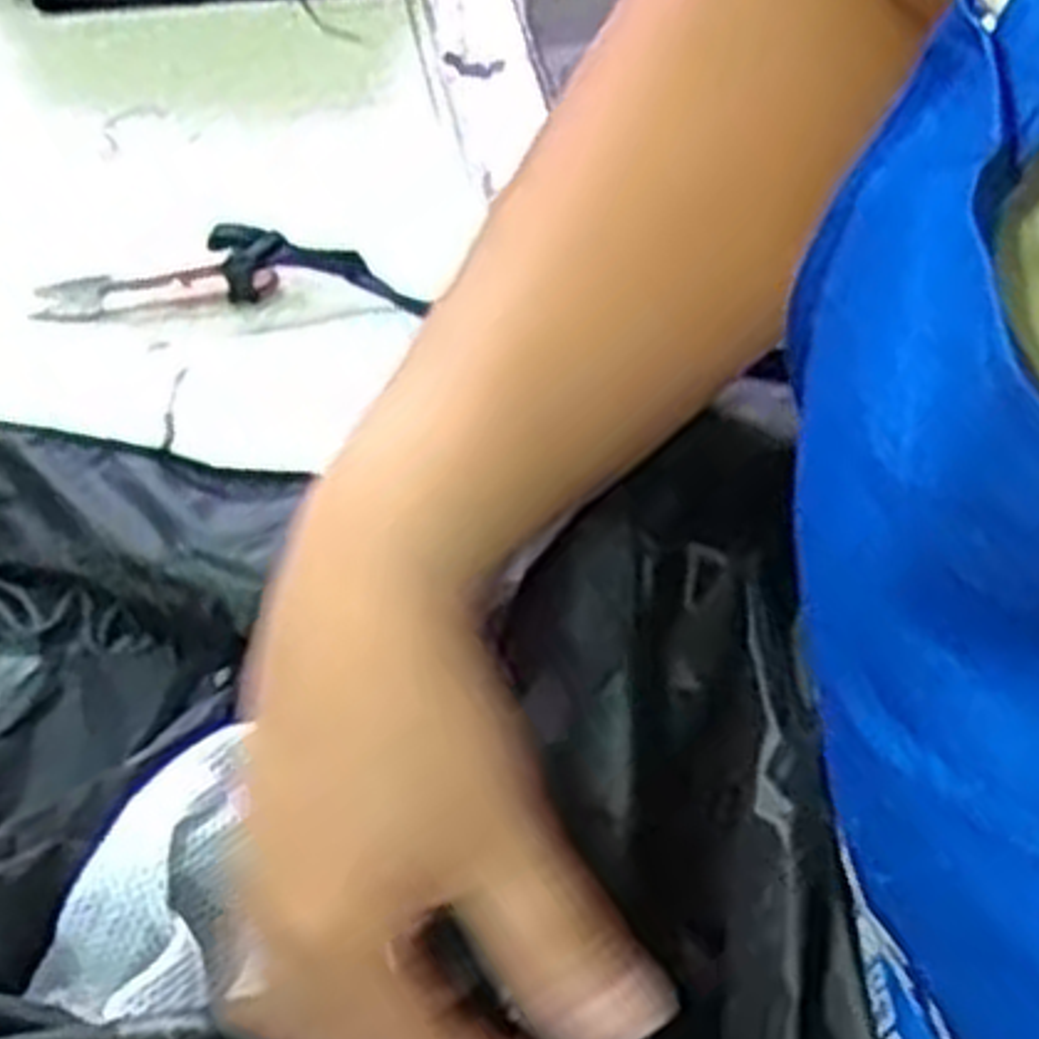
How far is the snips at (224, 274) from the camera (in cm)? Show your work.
Endpoints: (33, 293), (278, 269)
Physical span ~ 10.2 cm
Span in the image = sqrt((278 - 33)**2 + (293 - 269)**2) = 246 px
Focal length ~ 1690 px
Depth = focal length * physical span / span in the image = 1690 * 10.2 / 246 = 70.1 cm
